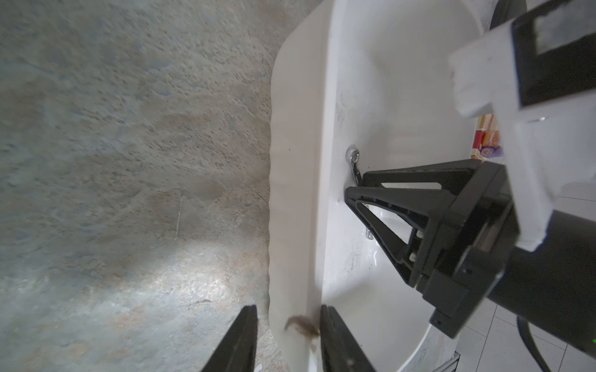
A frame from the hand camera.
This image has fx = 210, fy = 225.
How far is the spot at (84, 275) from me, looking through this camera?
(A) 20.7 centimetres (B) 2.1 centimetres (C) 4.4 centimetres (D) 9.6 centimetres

D

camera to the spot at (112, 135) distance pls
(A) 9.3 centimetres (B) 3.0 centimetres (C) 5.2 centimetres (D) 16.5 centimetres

A

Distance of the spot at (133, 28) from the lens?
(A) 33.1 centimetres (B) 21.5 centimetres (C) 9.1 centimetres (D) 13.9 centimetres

C

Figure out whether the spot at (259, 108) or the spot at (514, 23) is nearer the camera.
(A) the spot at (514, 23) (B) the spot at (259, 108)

A

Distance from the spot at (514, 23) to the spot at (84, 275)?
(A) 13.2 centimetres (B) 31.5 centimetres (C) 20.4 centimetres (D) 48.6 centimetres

C

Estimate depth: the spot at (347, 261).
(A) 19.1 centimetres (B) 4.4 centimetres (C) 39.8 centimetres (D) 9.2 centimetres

A

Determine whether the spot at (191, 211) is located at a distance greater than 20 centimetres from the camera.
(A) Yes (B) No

B

